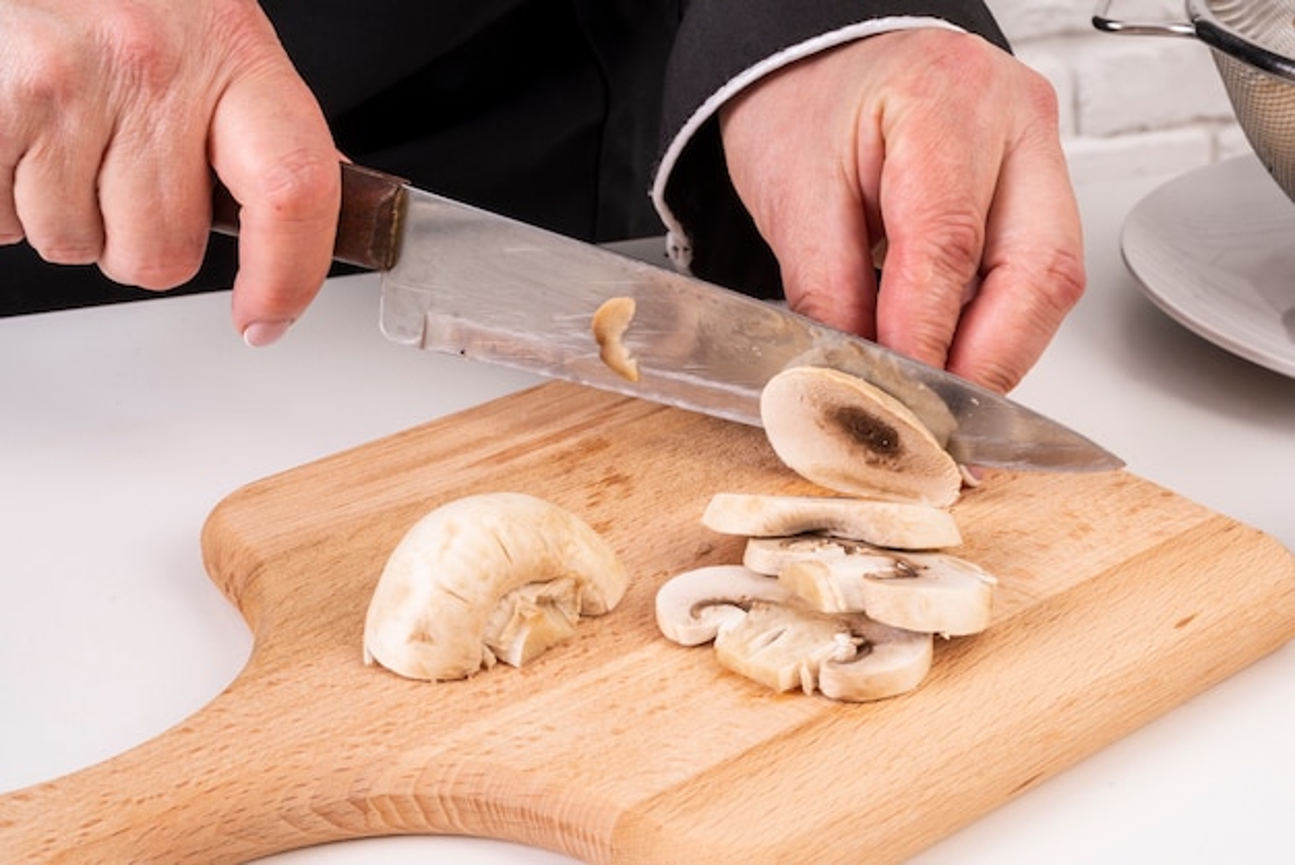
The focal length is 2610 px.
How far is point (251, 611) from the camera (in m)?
0.629
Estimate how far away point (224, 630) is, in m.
0.634
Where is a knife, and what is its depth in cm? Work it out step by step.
Location: (667, 325)
Opposite edges: (220, 201), (1120, 462)
Size in the image = √((1120 − 220)² + (462 − 201)²) = 937 px
True size ≈ 23.5 cm
Depth = focal length × true size / size in the image = 2610 × 23.5 / 937 = 65.5 cm
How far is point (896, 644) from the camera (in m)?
0.584
